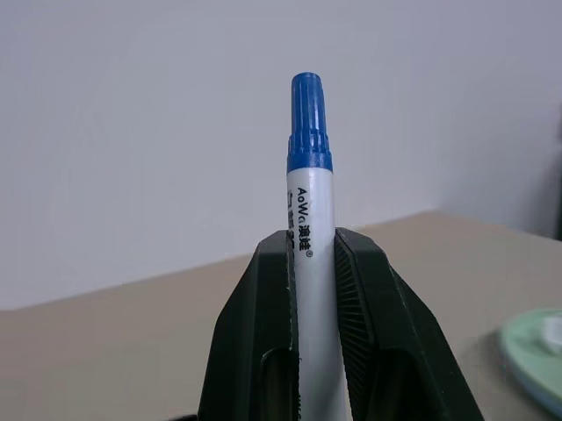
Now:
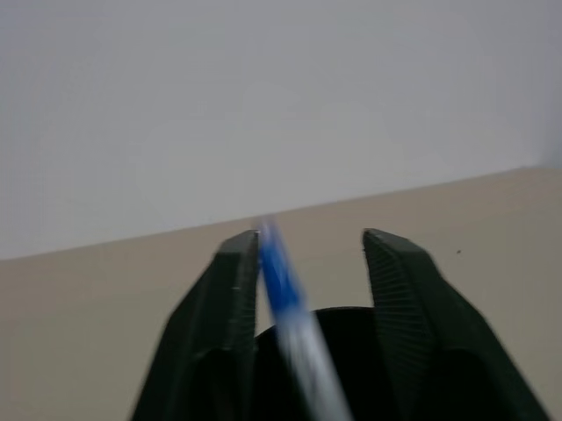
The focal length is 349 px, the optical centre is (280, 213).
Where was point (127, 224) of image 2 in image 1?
[47, 293]
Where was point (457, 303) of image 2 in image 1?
on the gripper
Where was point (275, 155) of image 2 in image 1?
[195, 220]
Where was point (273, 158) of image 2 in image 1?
[194, 223]
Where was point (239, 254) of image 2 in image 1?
on the gripper
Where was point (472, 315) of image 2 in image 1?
on the gripper
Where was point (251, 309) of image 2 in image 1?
on the gripper
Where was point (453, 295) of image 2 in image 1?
on the gripper
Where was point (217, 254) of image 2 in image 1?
on the gripper
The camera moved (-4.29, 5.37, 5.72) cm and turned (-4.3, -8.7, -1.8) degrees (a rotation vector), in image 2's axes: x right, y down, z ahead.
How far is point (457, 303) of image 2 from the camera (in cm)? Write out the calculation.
Match in image 1: it moves with the camera, so can't triangulate
Depth ≈ 6.5 cm
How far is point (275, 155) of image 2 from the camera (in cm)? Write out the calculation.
Match in image 1: (195, 220)
Lens distortion: small
With the camera's turn undone = (195, 220) rotated by (4.3, 8.7, 1.8) degrees = (250, 192)
Parallax in y = 192 - 155 = 37 px
Pixels from centre = 192 - 213 = -21 px
Depth = (focal length · move down - pixels from centre · move ahead) / parallax = (349 · 5.37 - (-21) · 5.72) / 37 = (1874.13 - (-120.12)) / 37 = 1994.25 / 37 = 53.9 cm
